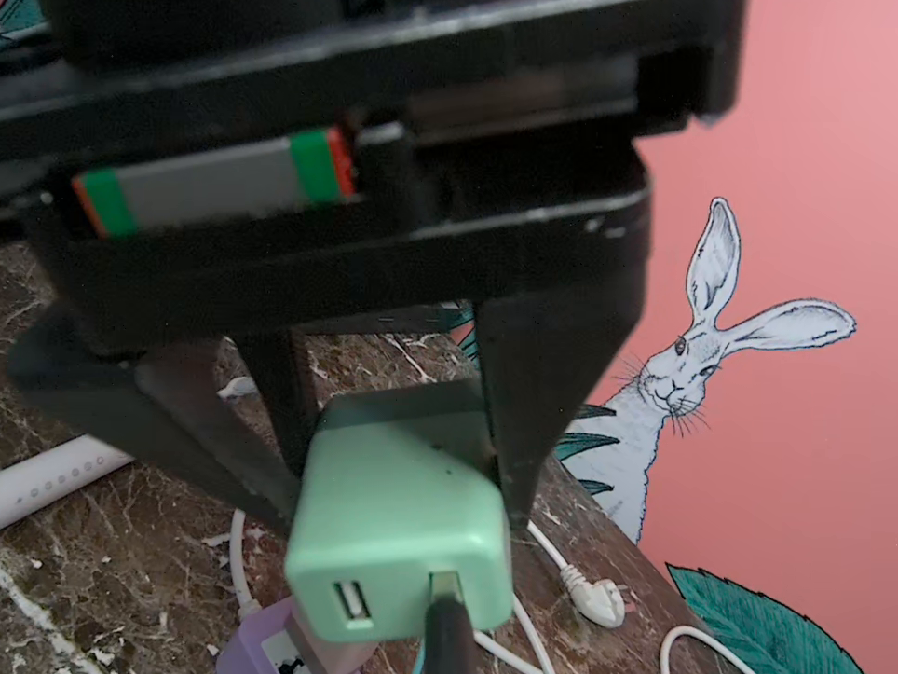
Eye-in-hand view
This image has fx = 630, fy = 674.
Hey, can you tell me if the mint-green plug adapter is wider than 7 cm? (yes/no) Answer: no
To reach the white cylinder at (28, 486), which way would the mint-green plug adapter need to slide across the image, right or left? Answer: left
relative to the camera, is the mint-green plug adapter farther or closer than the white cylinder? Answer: closer
